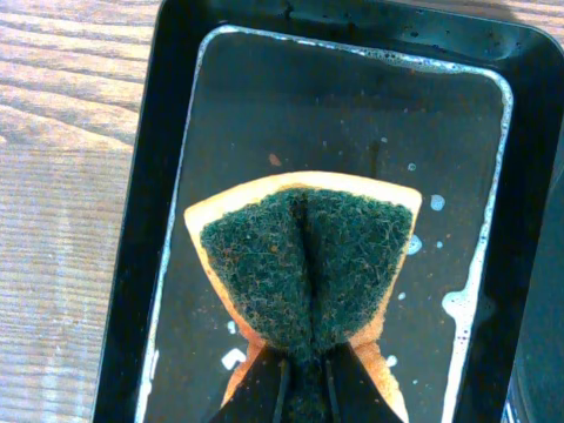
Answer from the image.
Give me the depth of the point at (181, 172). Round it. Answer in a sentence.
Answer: The camera is separated from the point at (181, 172) by 0.21 m.
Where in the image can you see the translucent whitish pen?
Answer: I'd need a view that shows the translucent whitish pen, and this one doesn't.
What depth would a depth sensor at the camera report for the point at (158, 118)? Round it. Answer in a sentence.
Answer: Along the camera's viewing axis, the point at (158, 118) is 0.18 m out.
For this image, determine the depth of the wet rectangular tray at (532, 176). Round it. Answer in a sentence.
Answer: From the viewpoint of this photo, the wet rectangular tray at (532, 176) is 0.17 m away.
